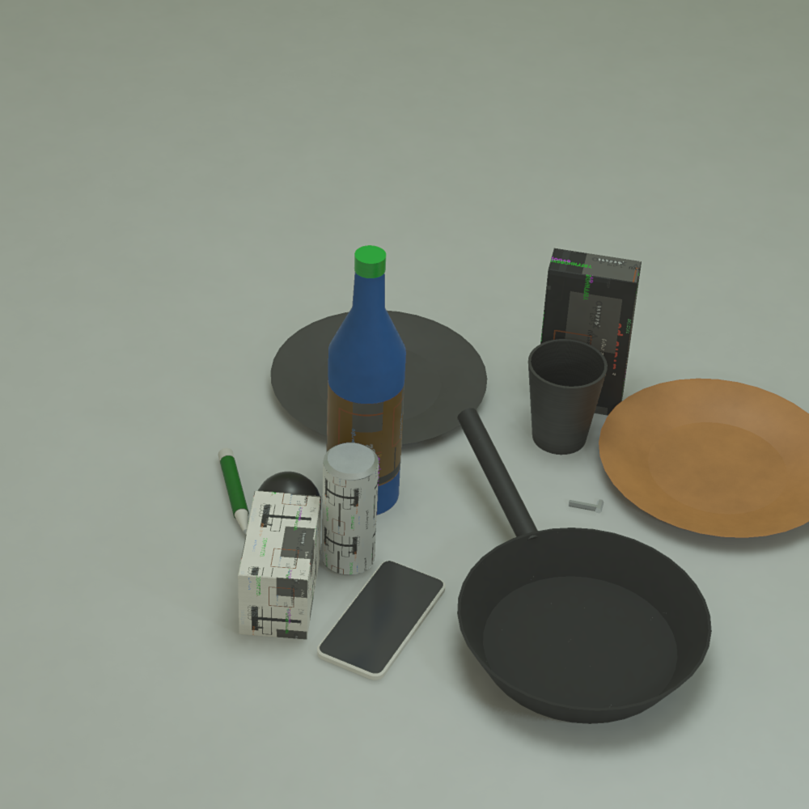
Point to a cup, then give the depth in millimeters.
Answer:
(564, 393), 2054 millimeters

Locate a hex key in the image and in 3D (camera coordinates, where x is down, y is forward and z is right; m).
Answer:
(587, 506), at (0.105, 2.052, 0.189)

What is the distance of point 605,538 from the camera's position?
6.445 ft

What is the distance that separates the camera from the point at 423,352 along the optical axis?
224.0cm

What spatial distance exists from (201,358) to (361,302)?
1.260ft

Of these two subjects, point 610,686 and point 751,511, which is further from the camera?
point 751,511

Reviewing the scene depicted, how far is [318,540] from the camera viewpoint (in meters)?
1.948

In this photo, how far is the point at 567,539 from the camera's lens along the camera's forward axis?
196.7 cm

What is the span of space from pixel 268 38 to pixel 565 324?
2.882ft

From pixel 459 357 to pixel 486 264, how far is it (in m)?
0.202

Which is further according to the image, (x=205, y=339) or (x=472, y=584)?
(x=205, y=339)

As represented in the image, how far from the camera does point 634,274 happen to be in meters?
2.069

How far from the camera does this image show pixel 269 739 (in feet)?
5.910

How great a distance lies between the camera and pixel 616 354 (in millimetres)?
2120

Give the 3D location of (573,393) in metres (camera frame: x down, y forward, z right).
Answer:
(-0.011, 2.053, 0.175)

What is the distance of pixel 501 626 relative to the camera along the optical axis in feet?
6.288

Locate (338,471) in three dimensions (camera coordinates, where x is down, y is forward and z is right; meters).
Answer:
(0.063, 1.885, -0.062)

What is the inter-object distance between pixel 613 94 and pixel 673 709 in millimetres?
1111

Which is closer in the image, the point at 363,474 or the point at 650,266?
the point at 363,474
